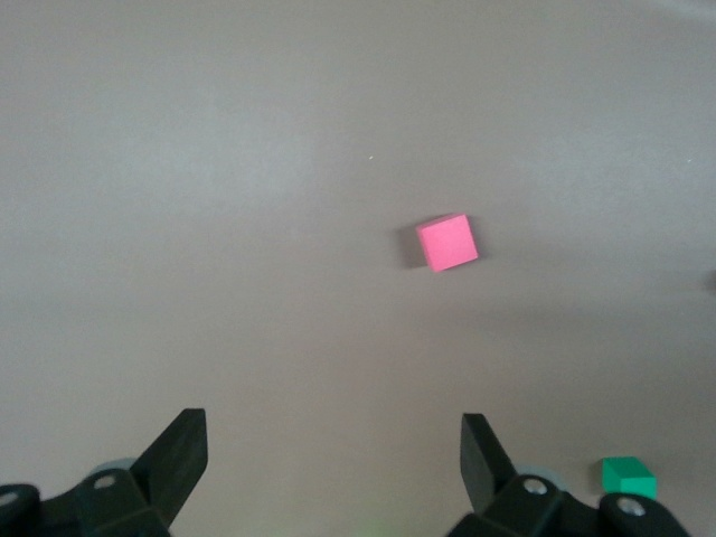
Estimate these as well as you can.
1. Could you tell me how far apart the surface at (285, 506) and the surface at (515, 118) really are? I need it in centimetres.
About 67.6 cm.
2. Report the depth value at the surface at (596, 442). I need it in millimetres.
Roughly 657 mm.
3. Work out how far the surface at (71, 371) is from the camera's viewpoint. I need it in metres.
The surface at (71, 371) sits about 0.660 m away.
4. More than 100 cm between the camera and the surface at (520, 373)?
nope
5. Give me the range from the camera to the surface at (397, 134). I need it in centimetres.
Roughly 58.9 cm.
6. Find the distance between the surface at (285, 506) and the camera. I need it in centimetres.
68.9 cm from the camera.
